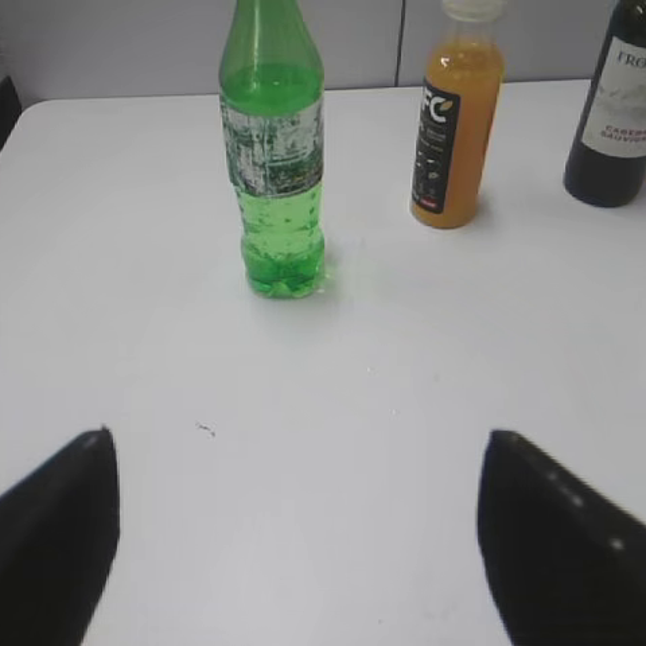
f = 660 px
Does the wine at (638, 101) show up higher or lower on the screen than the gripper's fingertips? higher
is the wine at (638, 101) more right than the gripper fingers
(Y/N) Y
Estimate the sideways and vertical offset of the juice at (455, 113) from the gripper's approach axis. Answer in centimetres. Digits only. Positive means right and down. (+10.5, -3.8)
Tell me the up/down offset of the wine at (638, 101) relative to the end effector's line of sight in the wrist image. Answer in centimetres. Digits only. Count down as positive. -4.4
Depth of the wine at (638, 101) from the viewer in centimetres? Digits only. 44.1
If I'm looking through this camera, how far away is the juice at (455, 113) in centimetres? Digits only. 42.8
